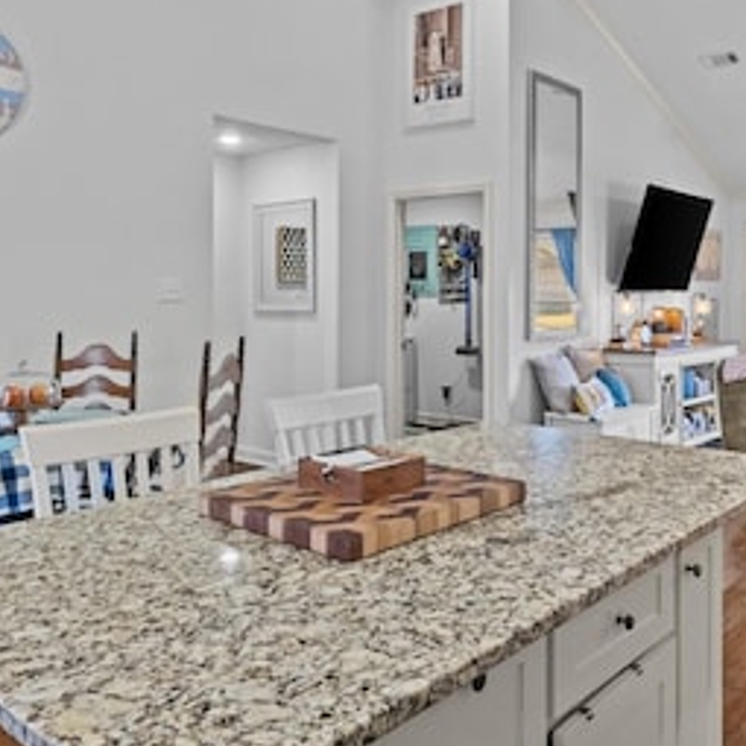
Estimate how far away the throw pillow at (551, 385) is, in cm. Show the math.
Endpoints: (548, 351), (567, 413)
Actual size: about 37.8 cm
Size in pixels = sqrt((567 - 548)^2 + (413 - 351)^2) = 65 px
Focal length: about 890 px
Distance = focal length * actual size / size in pixels = 890 * 37.8 / 65 = 517.6 cm
